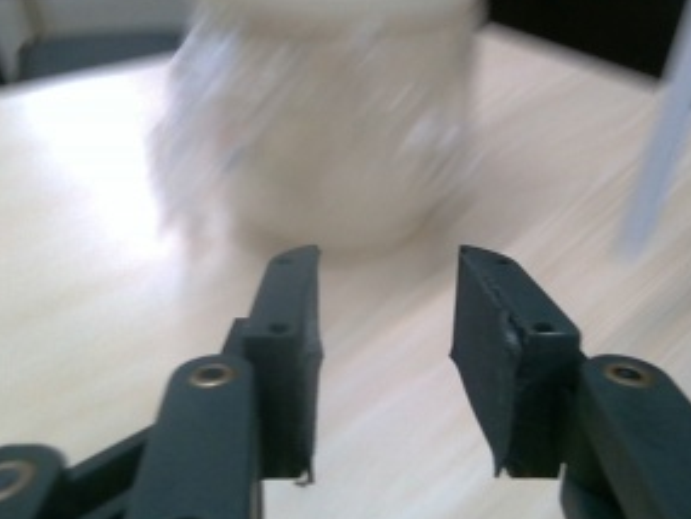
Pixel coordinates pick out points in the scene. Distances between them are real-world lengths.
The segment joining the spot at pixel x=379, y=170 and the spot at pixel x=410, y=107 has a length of thirty-three millimetres.
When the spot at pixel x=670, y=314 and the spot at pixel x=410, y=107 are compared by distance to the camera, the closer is the spot at pixel x=410, y=107.
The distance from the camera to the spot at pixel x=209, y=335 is two hundred forty-seven millimetres.
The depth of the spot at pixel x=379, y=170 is two hundred forty-eight millimetres.
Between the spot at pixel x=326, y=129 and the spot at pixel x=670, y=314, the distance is two hundred three millimetres.
